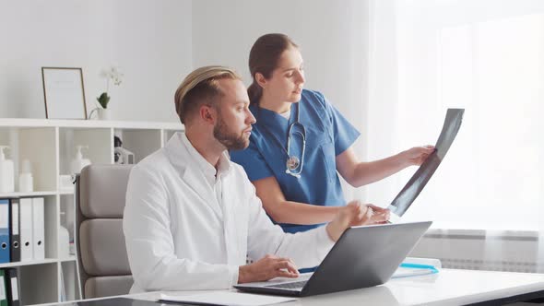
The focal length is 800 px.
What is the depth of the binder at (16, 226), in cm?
377.0
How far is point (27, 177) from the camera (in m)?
3.87
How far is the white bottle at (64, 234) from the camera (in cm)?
392.9
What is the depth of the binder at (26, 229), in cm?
382.2
